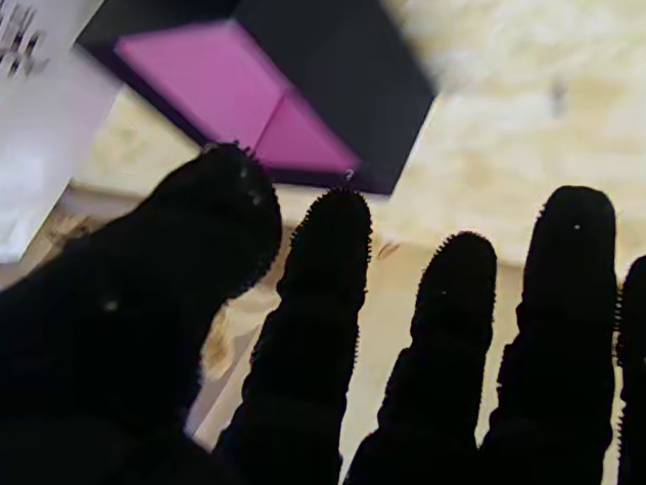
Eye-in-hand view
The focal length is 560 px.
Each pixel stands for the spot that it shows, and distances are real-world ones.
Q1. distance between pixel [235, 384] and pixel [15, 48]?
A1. Approx. 399 millimeters.

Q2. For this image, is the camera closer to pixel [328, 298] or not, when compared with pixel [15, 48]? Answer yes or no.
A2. Yes.

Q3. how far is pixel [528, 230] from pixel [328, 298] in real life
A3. Approx. 340 millimeters.

